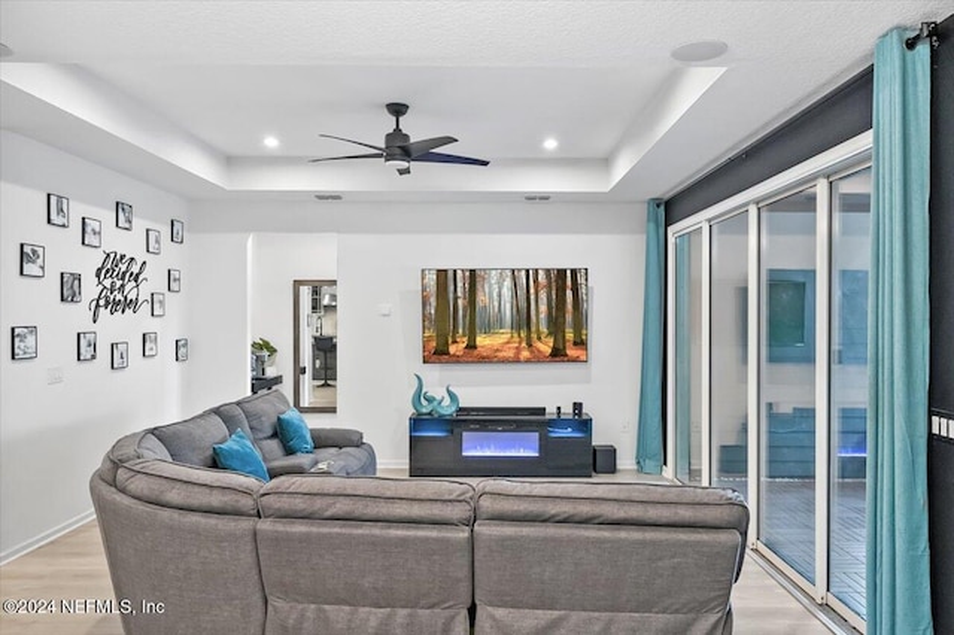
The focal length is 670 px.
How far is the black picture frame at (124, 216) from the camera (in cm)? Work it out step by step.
Opposite edges: (124, 201), (124, 230)
Physical size ≈ 22.4 cm
Apparent size = 230 - 201 = 29 px
Distance from the camera = focal length * physical size / apparent size = 670 * 22.4 / 29 = 517.5 cm
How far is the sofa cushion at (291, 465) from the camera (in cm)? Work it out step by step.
Opposite edges: (266, 468), (316, 461)
Physical size ≈ 33.8 cm
Apparent size = sqrt((316 - 266)^2 + (468 - 461)^2) = 50 px
Distance from the camera = focal length * physical size / apparent size = 670 * 33.8 / 50 = 452.9 cm
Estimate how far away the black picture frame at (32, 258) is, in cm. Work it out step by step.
Opposite edges: (32, 244), (32, 277)
Physical size ≈ 21.5 cm
Apparent size = 277 - 244 = 33 px
Distance from the camera = focal length * physical size / apparent size = 670 * 21.5 / 33 = 436.5 cm
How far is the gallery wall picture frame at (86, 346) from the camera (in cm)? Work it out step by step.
Opposite edges: (86, 331), (86, 361)
Physical size ≈ 21.6 cm
Apparent size = 361 - 331 = 30 px
Distance from the camera = focal length * physical size / apparent size = 670 * 21.6 / 30 = 482.4 cm
